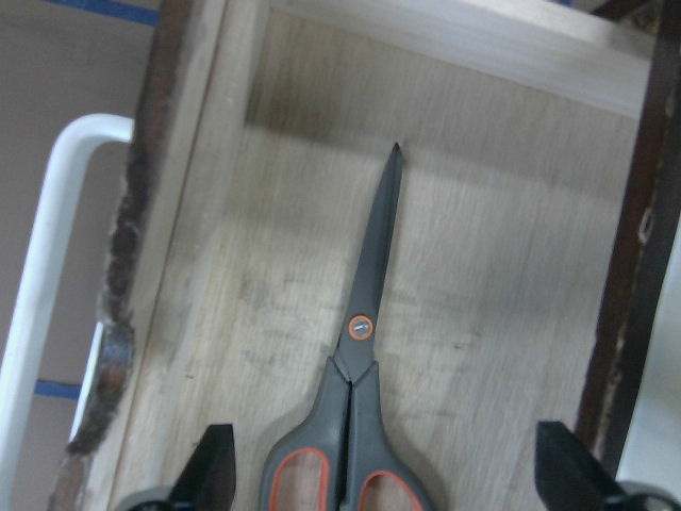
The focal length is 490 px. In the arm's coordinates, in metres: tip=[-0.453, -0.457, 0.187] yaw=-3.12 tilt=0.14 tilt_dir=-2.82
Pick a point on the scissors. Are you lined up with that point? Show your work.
Scissors: pixel (342, 431)
Where the gripper would land: (356, 384)
Gap right in the picture ~ -0.006 m
Gap up in the picture ~ -0.021 m
Picture right, in the arm's axes = (cos(yaw), sin(yaw)) = (cos(-3.12), sin(-3.12)) = (-1.000, -0.022)
Picture up, in the arm's axes = (-sin(yaw), cos(yaw)) = (0.022, -1.000)
Move = gap right * picture right + gap up * picture up = -0.006 * (-1.000, -0.022) + (-0.021) * (0.022, -1.000) = (0.006, 0.021) m
Target = tip + move = (-0.453, -0.457) + (0.006, 0.021) = (-0.447, -0.436) m
Length of the move = sqrt(0.006**2 + 0.021**2) = 0.022 m
Lined up (within 0.02 m)? 0.022 >= 0.02, so no
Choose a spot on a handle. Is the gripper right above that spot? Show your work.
Handle: pixel (320, 435)
Where the gripper would land: (356, 384)
Gap right in the picture ~ -0.015 m
Gap up in the picture ~ -0.022 m
Picture right, in the arm's axes = (cos(yaw), sin(yaw)) = (cos(-3.12), sin(-3.12)) = (-1.000, -0.022)
Picture up, in the arm's axes = (-sin(yaw), cos(yaw)) = (0.022, -1.000)
Move = gap right * picture right + gap up * picture up = -0.015 * (-1.000, -0.022) + (-0.022) * (0.022, -1.000) = (0.015, 0.022) m
Target = tip + move = (-0.453, -0.457) + (0.015, 0.022) = (-0.438, -0.435) m
Length of the move = sqrt(0.015**2 + 0.022**2) = 0.027 m
Lined up (within 0.02 m)? 0.027 >= 0.02, so no
